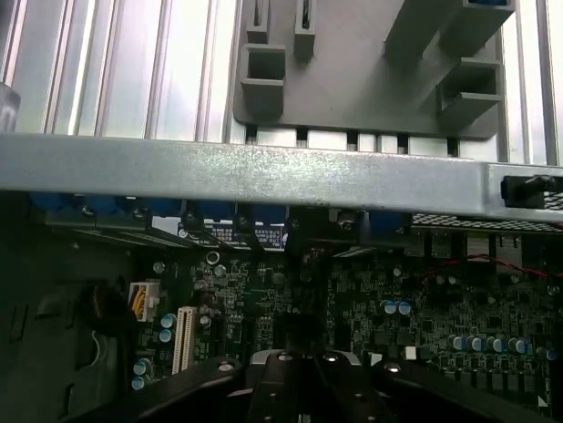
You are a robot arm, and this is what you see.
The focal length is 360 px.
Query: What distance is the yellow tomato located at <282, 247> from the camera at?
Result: not in this picture
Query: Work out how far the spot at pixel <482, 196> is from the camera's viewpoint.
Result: 4.0 inches
